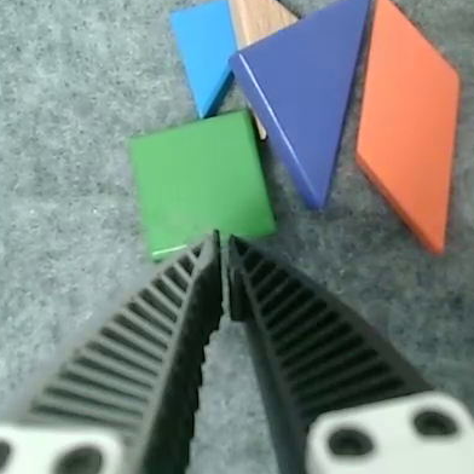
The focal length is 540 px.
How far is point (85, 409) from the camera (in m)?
0.079
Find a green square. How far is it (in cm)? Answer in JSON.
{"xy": [200, 179], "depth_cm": 14.1}
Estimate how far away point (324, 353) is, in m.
0.091
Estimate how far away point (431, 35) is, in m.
0.159
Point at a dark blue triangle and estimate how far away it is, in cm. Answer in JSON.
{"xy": [308, 90], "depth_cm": 14.4}
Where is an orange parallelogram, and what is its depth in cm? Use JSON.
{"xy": [410, 117], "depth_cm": 14.4}
